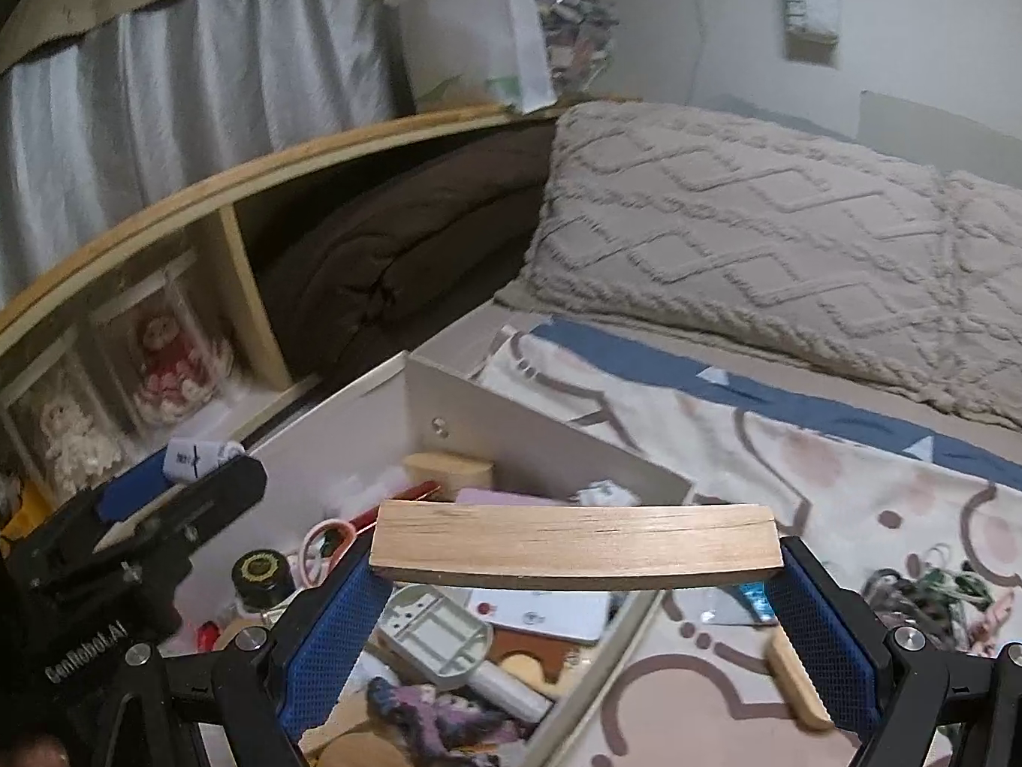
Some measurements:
Prompt: Could you check if the flat wood block at pixel (577, 545) is to the left or right of the knitted pillow at pixel (839, 255) in this image?
(a) right
(b) left
Response: (b)

Prompt: in the photo, does the full white box at pixel (545, 427) have to go down or up to get to the knitted pillow at pixel (839, 255)?
(a) up
(b) down
Response: (a)

Prompt: Imagine the robot picked up the knitted pillow at pixel (839, 255) and placed it at the full white box at pixel (545, 427). Would it have moved the object closer to the camera or farther from the camera?
(a) farther
(b) closer
Response: (b)

Prompt: What horizontal direction, left or right, takes the full white box at pixel (545, 427) to the knitted pillow at pixel (839, 255) in this picture?
(a) left
(b) right
Response: (b)

Prompt: Is the flat wood block at pixel (577, 545) too wide to fit between gripper fingers opened all the way to 4 cm?
(a) Yes
(b) No
Response: (b)

Prompt: Tell me whether the full white box at pixel (545, 427) has to head closer to the camera or farther from the camera to reach the flat wood block at pixel (577, 545).
(a) closer
(b) farther
Response: (a)

Prompt: To be placed on the knitted pillow at pixel (839, 255), does the flat wood block at pixel (577, 545) have to go down or up in the frame?
(a) down
(b) up
Response: (b)

